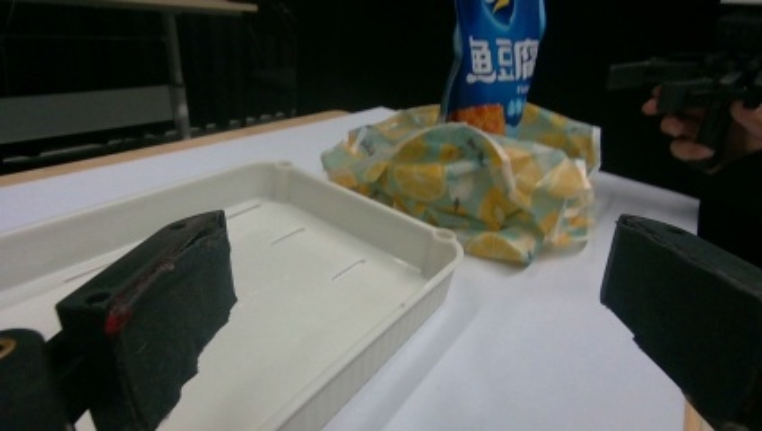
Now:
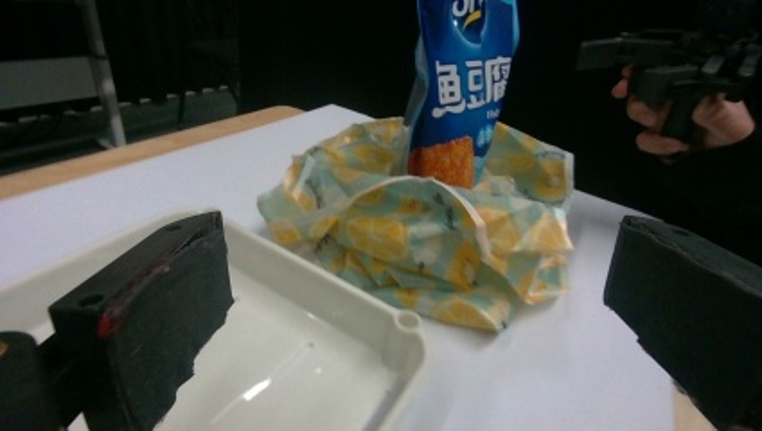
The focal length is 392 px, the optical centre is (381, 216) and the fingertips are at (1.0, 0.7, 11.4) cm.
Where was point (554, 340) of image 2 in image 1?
[578, 276]
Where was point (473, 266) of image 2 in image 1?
[503, 209]
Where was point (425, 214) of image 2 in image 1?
[460, 159]
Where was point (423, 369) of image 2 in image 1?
[451, 265]
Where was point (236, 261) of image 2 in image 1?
[301, 203]
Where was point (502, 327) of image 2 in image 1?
[528, 257]
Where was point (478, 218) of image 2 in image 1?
[504, 154]
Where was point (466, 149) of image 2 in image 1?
[497, 116]
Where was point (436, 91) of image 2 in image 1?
[470, 62]
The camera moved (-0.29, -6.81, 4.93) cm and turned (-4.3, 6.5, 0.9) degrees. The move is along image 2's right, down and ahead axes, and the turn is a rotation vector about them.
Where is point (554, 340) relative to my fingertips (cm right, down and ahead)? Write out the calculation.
Match in image 1: (578, 276)
Lens distortion: small
Corrected for the turn = (578, 276) rotated by (4.3, -6.5, -0.9) degrees = (524, 241)
Disparity in y = 241 − 340 = -99 px
Pixels from centre = 241 − 216 = 25 px
Depth = (focal length × move down − pixels from centre × move ahead) ÷ disparity = (392 × (-6.81) − 25 × 4.93) ÷ (-99) = (-2669.52 − 123.25) ÷ (-99) = -2792.77 ÷ (-99) = 28.2 cm
Right of the camera ≈ 12.6 cm
Down from the camera ≈ 9.0 cm
From the fingertips = (right, down, depth) − fingertips = (12.6, 9.0, 28.2) − (1.0, 0.7, 11.4) = (11.6, 8.3, 16.8) cm
Is that point where the fingertips would close? no
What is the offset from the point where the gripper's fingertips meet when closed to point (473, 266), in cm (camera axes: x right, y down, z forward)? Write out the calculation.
Match in image 1: (503, 209)
Lens distortion: small
Corrected for the turn = (503, 209) rotated by (4.3, -6.5, -0.9) degrees = (456, 179)
Disparity in y = 179 − 266 = -87 px
Pixels from centre = 179 − 216 = -37 px
Depth = (focal length × move down − pixels from centre × move ahead) ÷ disparity = (392 × (-6.81) − (-37) × 4.93) ÷ (-87) = (-2669.52 − (-182.41)) ÷ (-87) = -2487.11 ÷ (-87) = 28.6 cm
Right of the camera = (x − centre x) × depth ÷ focal length = (473 − 381) × 28.6 ÷ 392 = 6.7 cm
Down from the camera = (y − centre y) × depth ÷ focal length = (266 − 216) × 28.6 ÷ 392 = 3.6 cm
From the fingertips = (right, down, depth) − fingertips = (6.7, 3.6, 28.6) − (1.0, 0.7, 11.4) = (5.7, 2.9, 17.2) cm
Is that point where the fingertips would close? no
